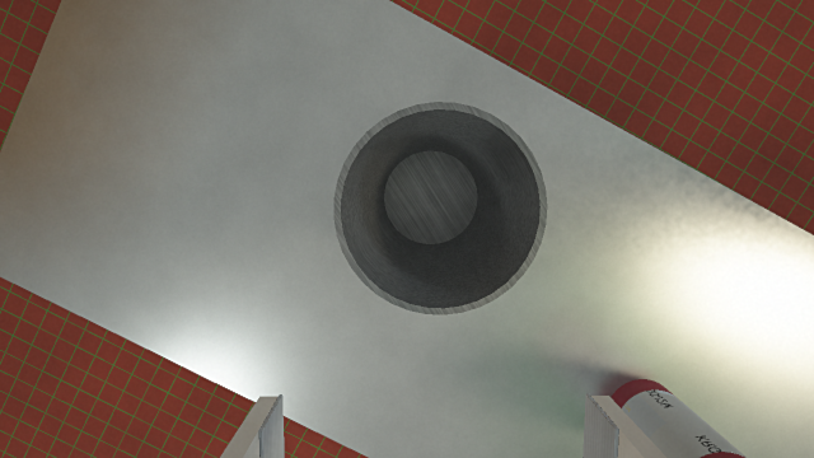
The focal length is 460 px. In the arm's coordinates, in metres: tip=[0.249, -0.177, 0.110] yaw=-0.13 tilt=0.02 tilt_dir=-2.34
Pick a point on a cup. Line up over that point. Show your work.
Cup: pixel (440, 208)
Going straight down, the gripper lands at: (422, 301)
Offset right in the image ≈ 0.011 m
Offset up in the image ≈ 0.061 m
Image right, in the arm's axes = (cos(yaw), sin(yaw)) = (cos(-0.13), sin(-0.13)) = (0.992, -0.130)
Image up, in the arm's axes = (-sin(yaw), cos(yaw)) = (0.130, 0.992)
Move = offset right × image right + offset up × image up = 0.011 × (0.992, -0.130) + 0.061 × (0.130, 0.992) = (0.019, 0.059) m
New position = tip + move = (0.249, -0.177) + (0.019, 0.059) = (0.268, -0.118) m
Distance to move = √(0.019² + 0.059²) = 0.062 m
Lined up before the move (within 0.02 m)? 0.062 ≥ 0.02, so no
